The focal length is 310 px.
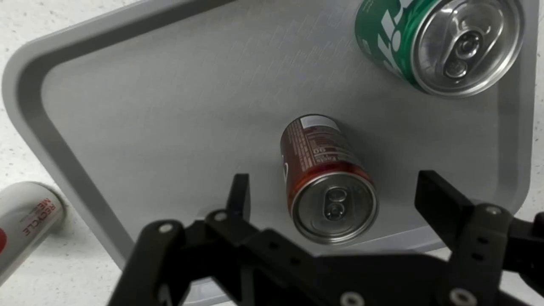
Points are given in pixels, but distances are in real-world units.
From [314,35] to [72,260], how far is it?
345mm

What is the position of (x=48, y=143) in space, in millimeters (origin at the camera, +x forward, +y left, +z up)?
(267, 195, 6)

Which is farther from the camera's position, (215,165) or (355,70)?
(215,165)

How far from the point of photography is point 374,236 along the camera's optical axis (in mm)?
335

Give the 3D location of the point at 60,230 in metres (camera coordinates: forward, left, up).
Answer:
(0.324, 0.223, -0.085)

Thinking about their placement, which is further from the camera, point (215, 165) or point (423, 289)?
point (215, 165)

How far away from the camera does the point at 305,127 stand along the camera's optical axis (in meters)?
0.24

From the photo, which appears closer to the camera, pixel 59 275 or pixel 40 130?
pixel 40 130

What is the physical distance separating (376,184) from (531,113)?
0.14 meters

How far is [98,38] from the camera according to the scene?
23.2cm

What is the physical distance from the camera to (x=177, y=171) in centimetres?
29.4

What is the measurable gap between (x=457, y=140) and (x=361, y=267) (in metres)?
0.25

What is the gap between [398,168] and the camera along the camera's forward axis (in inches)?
11.78

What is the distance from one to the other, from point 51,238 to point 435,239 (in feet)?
1.33

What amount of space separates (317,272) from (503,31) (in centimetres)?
14.9

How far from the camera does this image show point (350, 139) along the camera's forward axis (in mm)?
284

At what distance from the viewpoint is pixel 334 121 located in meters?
0.28

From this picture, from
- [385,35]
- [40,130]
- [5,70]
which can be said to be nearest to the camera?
[385,35]

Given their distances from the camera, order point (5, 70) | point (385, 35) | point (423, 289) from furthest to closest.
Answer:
point (5, 70), point (385, 35), point (423, 289)

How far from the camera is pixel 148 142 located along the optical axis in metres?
0.28

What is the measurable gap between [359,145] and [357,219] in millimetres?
106

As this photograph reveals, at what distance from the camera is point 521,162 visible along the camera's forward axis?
0.932 feet

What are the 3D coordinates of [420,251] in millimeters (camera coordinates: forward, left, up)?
(329, -154, -108)
